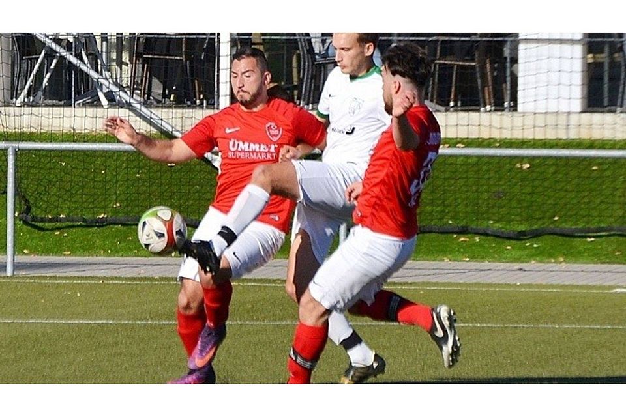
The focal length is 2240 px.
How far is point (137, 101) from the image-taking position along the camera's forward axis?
113ft

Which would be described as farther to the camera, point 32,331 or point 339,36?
point 32,331

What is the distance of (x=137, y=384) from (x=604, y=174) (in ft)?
60.7

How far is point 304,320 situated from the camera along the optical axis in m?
11.8

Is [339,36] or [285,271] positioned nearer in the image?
[339,36]

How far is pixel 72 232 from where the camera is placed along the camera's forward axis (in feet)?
95.2

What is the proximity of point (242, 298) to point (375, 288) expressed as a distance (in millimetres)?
8501

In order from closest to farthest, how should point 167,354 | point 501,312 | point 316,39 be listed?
point 167,354 < point 501,312 < point 316,39

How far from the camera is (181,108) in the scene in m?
34.1

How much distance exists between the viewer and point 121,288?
22281mm

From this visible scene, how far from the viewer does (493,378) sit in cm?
1354

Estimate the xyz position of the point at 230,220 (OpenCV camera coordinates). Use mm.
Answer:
(-434, 63, 11758)

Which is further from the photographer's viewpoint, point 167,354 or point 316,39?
point 316,39

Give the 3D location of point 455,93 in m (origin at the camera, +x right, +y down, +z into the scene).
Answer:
(2.12, -1.72, 33.34)

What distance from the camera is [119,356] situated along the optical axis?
14773mm

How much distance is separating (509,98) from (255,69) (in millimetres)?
20699

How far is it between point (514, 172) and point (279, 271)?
19.5 ft

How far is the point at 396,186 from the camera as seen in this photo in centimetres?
1154

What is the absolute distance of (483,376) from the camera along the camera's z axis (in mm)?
13758

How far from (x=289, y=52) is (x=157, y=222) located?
2312cm

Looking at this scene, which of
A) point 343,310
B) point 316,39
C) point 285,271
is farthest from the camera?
point 316,39

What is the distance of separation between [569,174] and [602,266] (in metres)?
3.91

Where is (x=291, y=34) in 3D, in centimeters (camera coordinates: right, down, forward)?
(-33, -265, 3406)
